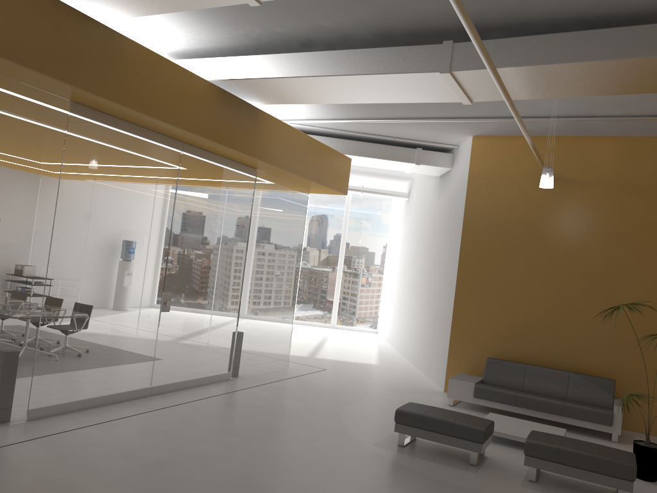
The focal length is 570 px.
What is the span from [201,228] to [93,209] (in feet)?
5.97

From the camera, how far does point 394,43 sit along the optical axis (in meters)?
6.44

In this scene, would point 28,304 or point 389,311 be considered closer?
point 28,304

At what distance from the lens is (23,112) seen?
5400 mm

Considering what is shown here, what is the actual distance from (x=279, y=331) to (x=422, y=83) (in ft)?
17.4

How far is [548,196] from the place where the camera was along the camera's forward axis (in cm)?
937

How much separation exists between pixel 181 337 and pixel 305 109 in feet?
14.2

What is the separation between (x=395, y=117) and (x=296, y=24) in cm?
353

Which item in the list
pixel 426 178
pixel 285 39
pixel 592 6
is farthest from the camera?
pixel 426 178

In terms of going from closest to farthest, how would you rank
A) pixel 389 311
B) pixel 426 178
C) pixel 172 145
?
pixel 172 145
pixel 426 178
pixel 389 311

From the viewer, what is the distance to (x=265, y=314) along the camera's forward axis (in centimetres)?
948

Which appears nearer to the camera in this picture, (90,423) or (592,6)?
(592,6)

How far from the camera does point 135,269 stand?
6.86m

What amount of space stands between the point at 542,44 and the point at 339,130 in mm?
5694

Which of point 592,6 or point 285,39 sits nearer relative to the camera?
point 592,6

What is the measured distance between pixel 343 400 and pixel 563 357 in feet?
11.9

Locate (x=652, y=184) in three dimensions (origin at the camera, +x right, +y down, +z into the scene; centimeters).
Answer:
(496, -95, 871)

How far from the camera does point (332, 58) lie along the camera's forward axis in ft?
20.9

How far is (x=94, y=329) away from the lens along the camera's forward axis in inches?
252

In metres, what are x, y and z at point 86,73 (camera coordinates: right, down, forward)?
(-2.30, -1.64, 5.40)

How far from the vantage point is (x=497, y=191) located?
975 cm

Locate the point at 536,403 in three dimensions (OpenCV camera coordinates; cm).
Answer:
(298, 225, 817)

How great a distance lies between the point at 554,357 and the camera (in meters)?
9.11
